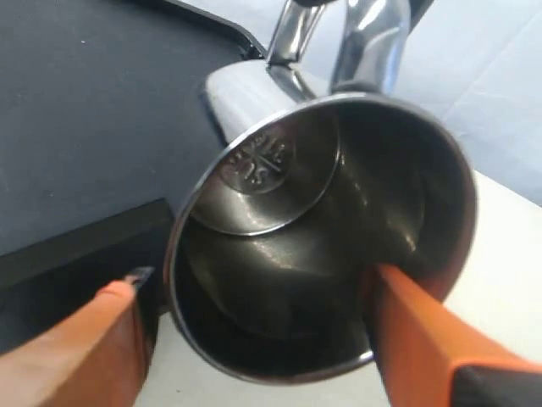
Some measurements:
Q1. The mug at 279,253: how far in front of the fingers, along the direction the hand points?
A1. 0.035 m.

